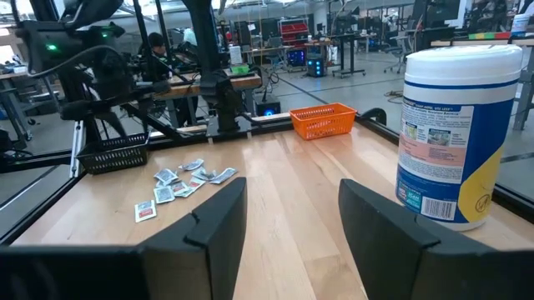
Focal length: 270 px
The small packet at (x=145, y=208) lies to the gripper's left.
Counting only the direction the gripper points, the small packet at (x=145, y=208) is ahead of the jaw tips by thirty centimetres.
